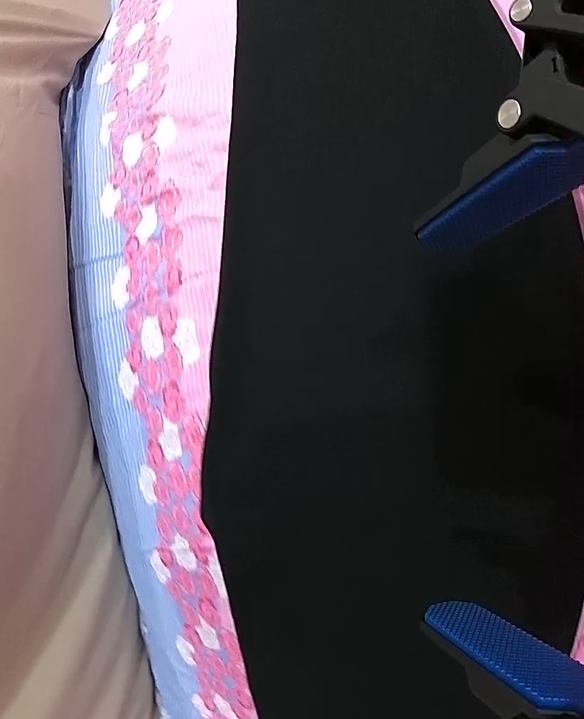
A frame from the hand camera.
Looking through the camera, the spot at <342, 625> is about 8 inches away.
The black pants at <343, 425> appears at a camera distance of 8 inches.
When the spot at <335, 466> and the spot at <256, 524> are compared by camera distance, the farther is the spot at <256, 524>.
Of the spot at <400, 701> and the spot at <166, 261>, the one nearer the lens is the spot at <400, 701>.
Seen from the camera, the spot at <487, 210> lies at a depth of 4 inches.
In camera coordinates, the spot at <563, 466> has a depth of 6 inches.
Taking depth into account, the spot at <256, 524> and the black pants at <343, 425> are 4 inches apart.
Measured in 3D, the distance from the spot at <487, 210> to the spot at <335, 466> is 6 inches.
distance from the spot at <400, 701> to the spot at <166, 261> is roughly 14 inches
